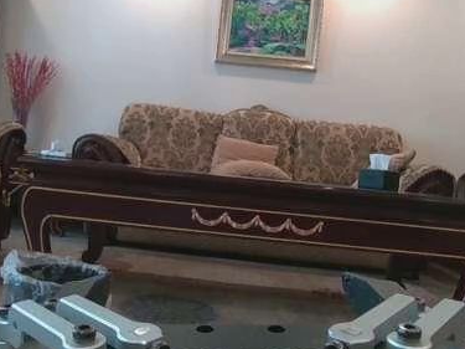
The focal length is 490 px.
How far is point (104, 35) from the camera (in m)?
3.89
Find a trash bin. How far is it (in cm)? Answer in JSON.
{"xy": [41, 267], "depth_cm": 119.8}
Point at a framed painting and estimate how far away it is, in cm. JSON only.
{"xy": [269, 24], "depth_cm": 381.0}
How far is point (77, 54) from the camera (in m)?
3.90
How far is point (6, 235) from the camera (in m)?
2.54
